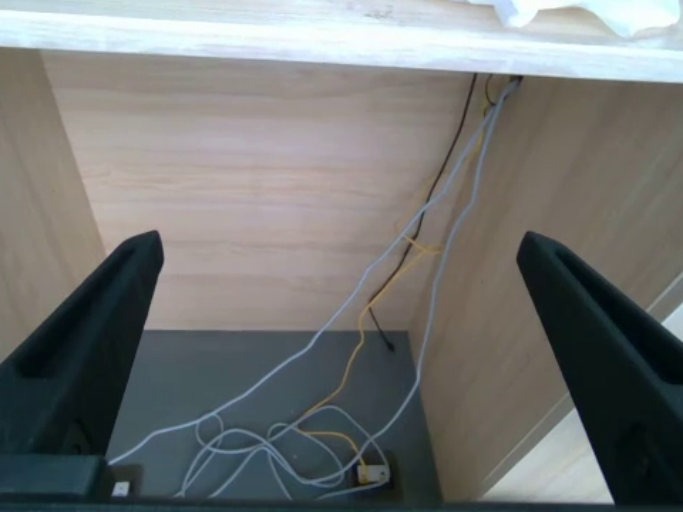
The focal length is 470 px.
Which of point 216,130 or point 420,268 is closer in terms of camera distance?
point 216,130

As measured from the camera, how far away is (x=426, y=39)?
10.25 inches

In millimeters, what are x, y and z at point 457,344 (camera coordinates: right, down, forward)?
(223, 174, 926)

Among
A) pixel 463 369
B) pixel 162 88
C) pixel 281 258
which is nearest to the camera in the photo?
pixel 162 88

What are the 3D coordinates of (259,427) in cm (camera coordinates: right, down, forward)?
(-18.5, 38.5, 103.2)

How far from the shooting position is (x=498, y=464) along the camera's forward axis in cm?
78.5

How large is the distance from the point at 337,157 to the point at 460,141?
0.709 feet

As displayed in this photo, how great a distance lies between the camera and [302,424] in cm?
104.9

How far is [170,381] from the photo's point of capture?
41.92 inches

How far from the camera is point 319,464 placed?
1004 mm

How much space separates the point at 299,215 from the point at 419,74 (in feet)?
1.137

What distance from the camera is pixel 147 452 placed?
0.963m

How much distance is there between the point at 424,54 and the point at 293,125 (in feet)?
1.860

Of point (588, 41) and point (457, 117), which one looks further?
point (457, 117)

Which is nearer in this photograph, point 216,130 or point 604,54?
point 604,54

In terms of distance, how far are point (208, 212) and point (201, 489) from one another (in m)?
0.573

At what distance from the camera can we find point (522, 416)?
0.713 m

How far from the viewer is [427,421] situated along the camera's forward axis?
1082 mm

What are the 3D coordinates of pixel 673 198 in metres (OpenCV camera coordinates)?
(0.315, -0.055, 0.469)

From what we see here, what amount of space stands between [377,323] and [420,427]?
0.880 feet

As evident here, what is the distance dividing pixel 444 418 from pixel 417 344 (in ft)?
0.684

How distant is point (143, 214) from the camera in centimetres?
90.7

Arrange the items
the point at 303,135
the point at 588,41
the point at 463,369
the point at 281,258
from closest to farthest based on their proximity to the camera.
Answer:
the point at 588,41 < the point at 303,135 < the point at 463,369 < the point at 281,258
